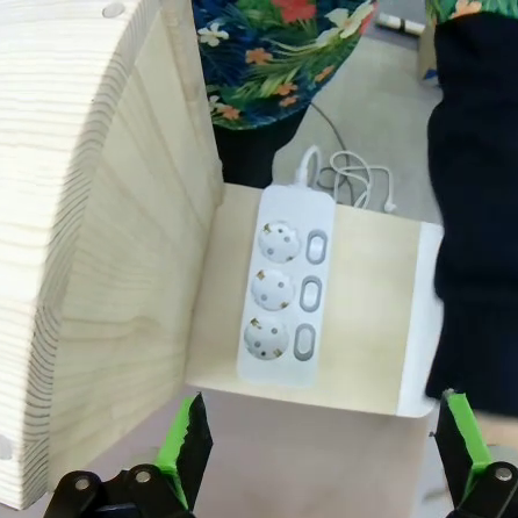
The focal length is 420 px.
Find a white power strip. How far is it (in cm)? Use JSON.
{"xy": [289, 258], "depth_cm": 36.6}
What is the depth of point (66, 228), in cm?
11.0
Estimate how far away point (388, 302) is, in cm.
41.2
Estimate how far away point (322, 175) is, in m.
1.37
